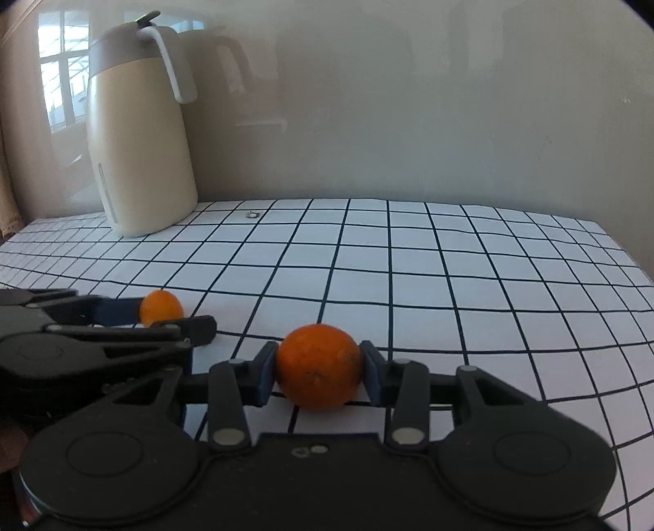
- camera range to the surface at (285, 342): 130mm
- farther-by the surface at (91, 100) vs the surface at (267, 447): 184mm
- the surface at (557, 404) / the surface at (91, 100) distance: 514mm
